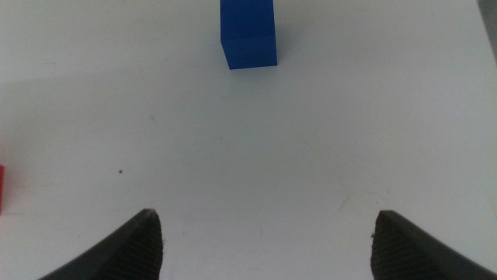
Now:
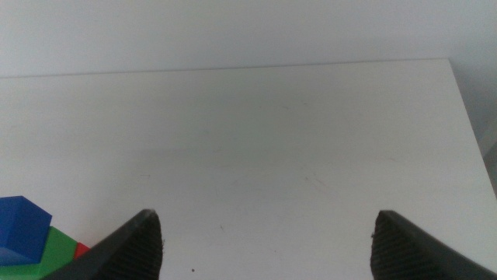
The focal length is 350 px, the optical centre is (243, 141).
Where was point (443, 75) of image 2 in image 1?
out of view
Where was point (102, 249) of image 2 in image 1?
on the gripper
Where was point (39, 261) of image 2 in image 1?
out of view
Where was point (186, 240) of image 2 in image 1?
[109, 133]
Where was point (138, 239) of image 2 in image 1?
on the gripper
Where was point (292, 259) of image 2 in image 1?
[239, 138]
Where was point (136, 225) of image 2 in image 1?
on the gripper
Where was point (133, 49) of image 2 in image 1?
out of view
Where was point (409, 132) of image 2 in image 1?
out of view
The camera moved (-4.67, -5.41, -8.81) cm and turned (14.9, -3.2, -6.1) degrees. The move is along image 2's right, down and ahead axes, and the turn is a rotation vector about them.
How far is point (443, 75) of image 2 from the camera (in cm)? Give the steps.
Same point in image 1: out of view, so can't triangulate
Depth by eye ≈ 54.6 cm
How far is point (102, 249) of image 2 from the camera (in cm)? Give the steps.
Same point in image 1: it moves with the camera, so can't triangulate
Depth by eye ≈ 8.8 cm
